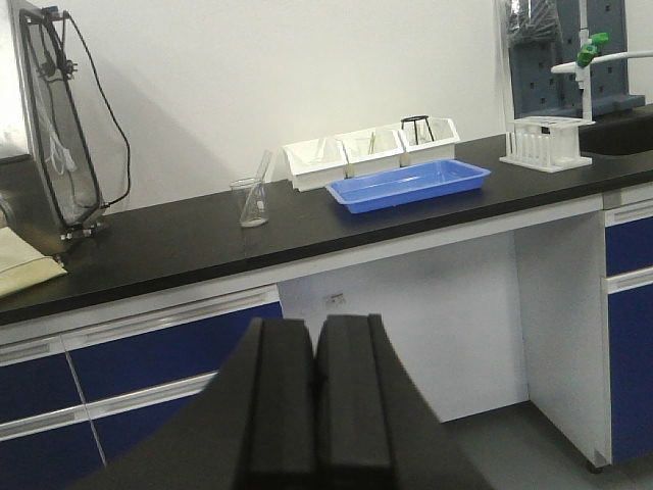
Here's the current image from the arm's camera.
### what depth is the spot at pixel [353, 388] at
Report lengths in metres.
The camera is 0.087 metres from the spot at pixel [353, 388].

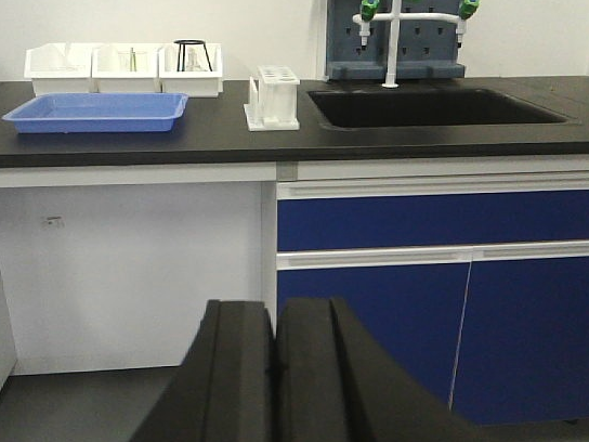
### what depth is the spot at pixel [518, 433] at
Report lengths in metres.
The camera is 1.338 metres from the spot at pixel [518, 433].

